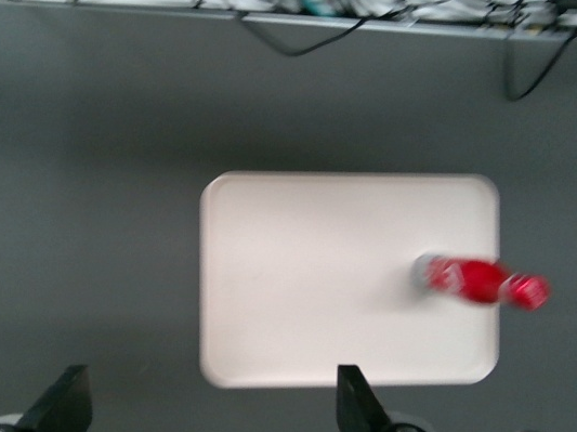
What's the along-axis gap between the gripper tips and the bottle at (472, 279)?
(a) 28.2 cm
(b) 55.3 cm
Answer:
a
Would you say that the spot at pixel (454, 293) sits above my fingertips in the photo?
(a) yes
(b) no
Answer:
a
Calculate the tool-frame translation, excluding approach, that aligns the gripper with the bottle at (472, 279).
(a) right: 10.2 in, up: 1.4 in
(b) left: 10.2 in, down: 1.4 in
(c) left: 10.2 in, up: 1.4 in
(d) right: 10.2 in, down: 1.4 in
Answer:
d
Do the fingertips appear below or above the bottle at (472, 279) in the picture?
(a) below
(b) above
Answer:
a
